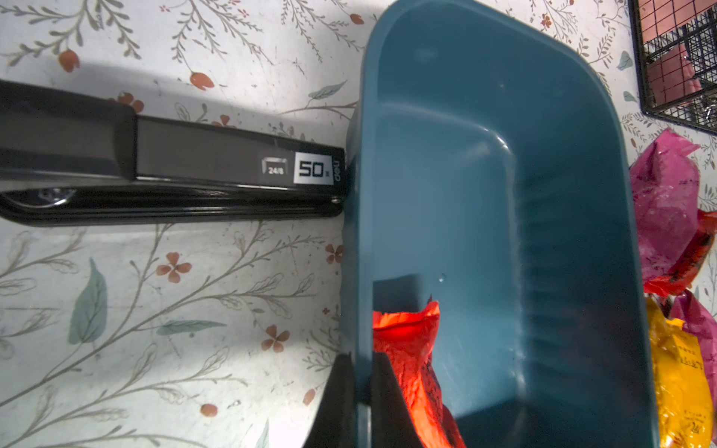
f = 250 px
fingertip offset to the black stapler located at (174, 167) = left 7 cm, up 6 cm, forward 3 cm
